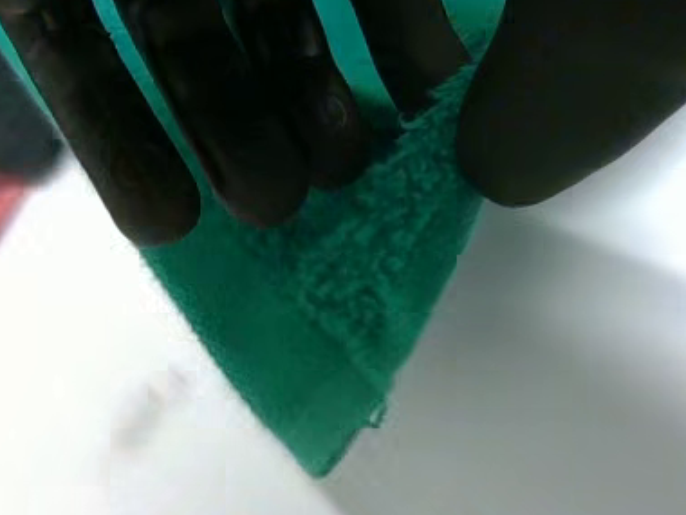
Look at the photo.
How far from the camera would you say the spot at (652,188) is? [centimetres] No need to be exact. 20 centimetres
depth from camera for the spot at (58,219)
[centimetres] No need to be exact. 28 centimetres
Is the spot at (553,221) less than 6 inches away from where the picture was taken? No
